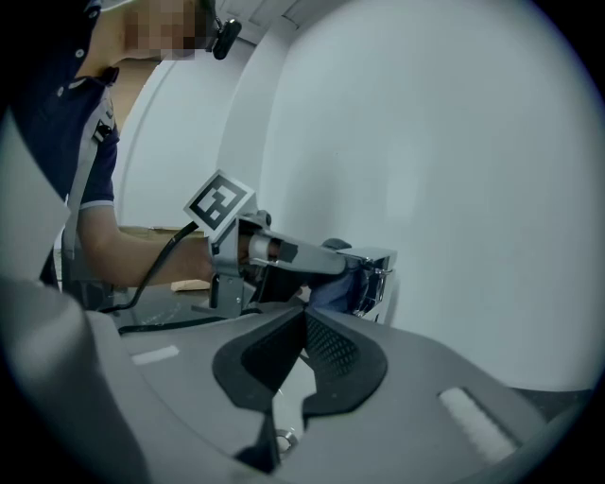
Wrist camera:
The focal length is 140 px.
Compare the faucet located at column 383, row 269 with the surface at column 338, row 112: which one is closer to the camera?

the faucet located at column 383, row 269

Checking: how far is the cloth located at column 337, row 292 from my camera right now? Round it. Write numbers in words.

six inches

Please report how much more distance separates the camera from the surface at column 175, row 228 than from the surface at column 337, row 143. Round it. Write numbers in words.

eleven inches

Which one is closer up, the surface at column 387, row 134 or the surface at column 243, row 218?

the surface at column 243, row 218

